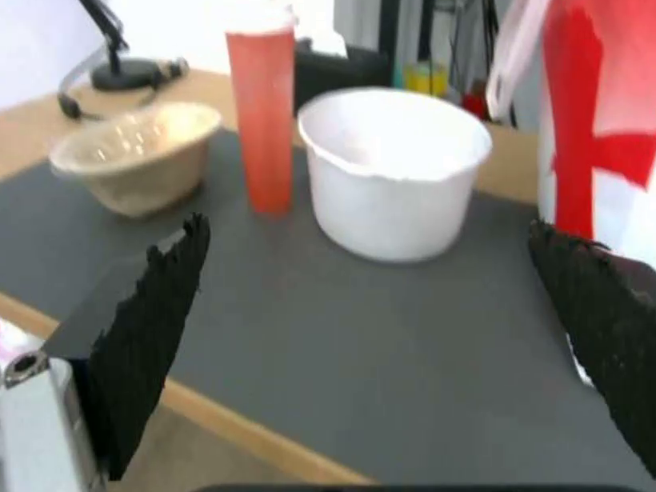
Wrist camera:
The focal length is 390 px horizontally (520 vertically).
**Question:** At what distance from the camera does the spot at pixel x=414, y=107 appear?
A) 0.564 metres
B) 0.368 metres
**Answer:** A

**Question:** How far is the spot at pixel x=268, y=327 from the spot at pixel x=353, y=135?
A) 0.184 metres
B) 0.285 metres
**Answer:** B

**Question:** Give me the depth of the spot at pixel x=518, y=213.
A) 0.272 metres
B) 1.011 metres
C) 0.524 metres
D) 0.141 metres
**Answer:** C

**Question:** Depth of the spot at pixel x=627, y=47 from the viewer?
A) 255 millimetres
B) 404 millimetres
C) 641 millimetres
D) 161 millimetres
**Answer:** A

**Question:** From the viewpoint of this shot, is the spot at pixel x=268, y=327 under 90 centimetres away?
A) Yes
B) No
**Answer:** A

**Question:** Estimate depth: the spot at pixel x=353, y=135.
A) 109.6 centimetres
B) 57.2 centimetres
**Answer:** B

